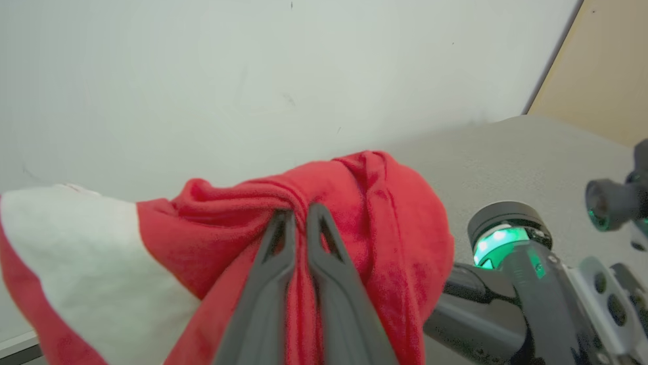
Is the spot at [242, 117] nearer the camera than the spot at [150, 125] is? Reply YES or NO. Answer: NO
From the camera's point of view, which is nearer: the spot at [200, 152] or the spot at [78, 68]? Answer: Closer: the spot at [78, 68]
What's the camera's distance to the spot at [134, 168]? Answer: 18.9in or so.
